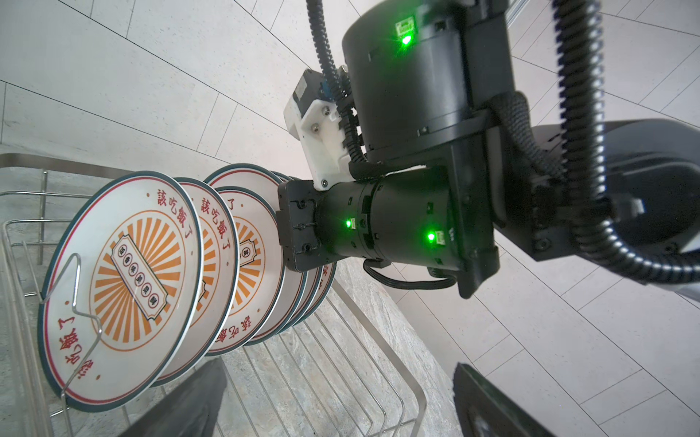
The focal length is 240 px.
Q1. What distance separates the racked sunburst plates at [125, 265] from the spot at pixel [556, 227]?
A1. 0.305 meters

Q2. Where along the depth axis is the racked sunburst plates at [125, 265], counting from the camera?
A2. 0.219 meters

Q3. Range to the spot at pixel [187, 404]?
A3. 0.069 meters

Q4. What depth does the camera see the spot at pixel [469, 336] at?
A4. 0.665 meters

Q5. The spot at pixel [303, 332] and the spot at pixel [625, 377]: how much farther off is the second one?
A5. 0.068 meters

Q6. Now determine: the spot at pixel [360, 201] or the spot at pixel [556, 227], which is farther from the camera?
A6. the spot at pixel [360, 201]

